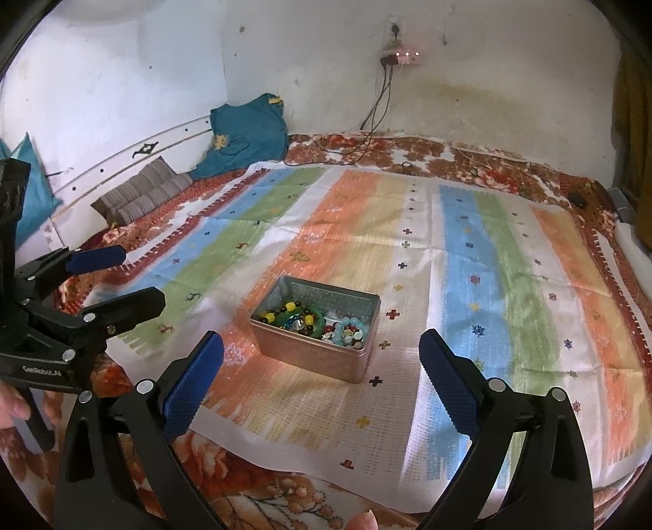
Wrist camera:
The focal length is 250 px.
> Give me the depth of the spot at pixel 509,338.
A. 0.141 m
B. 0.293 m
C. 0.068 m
B
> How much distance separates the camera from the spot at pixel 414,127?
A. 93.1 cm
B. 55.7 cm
A
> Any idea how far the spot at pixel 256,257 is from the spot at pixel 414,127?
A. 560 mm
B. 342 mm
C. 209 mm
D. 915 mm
D
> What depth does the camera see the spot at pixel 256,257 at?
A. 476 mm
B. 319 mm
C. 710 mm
A
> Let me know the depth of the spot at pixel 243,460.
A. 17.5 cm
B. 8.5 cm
A
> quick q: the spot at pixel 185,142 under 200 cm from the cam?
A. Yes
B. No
A
